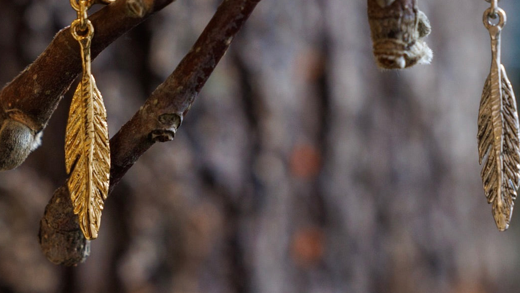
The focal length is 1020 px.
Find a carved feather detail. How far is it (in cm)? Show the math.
Position in the image: (87, 152)
Endpoints: (81, 42), (88, 238)
Apparent size = sqrt((88 - 81)^2 + (238 - 42)^2) = 196 px
Actual size ≈ 2.2 cm
Depth = focal length * actual size / apparent size = 1020 * 2.2 / 196 = 11.4 cm
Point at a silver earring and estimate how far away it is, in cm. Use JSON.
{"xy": [495, 82], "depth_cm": 12.1}
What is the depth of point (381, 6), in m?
0.109
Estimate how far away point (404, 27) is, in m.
0.110
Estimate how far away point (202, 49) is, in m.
0.116
